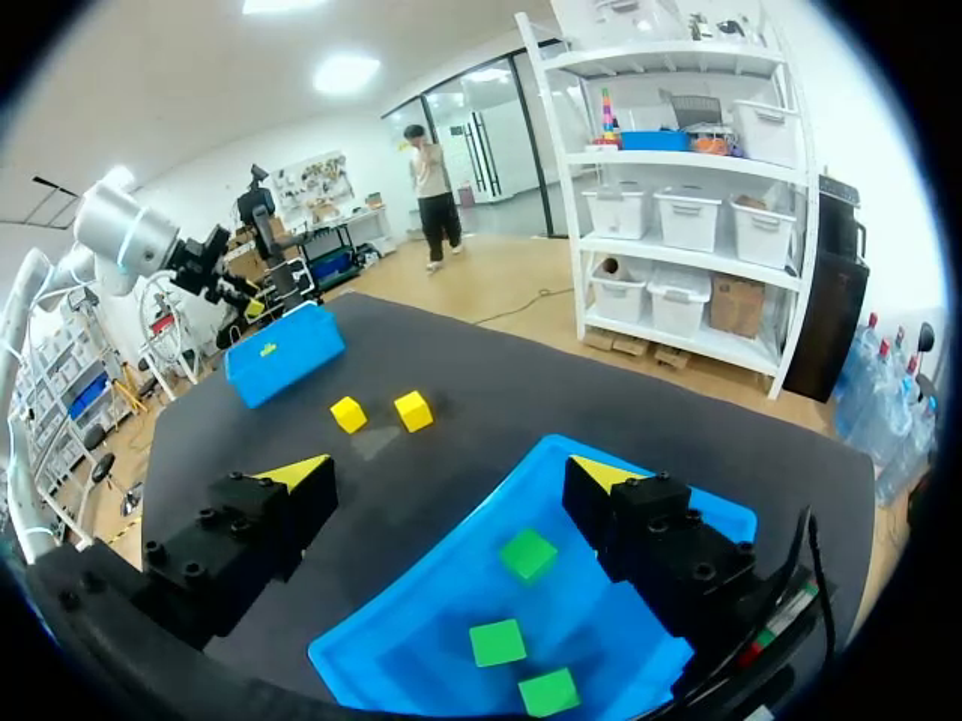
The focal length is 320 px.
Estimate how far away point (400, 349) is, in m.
0.52
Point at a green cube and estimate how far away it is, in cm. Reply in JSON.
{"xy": [529, 555], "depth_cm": 17.9}
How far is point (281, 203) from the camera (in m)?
3.15
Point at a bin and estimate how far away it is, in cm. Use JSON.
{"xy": [680, 292], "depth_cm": 109.7}
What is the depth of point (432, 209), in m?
2.88
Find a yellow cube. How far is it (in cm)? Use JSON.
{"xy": [412, 406], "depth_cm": 34.9}
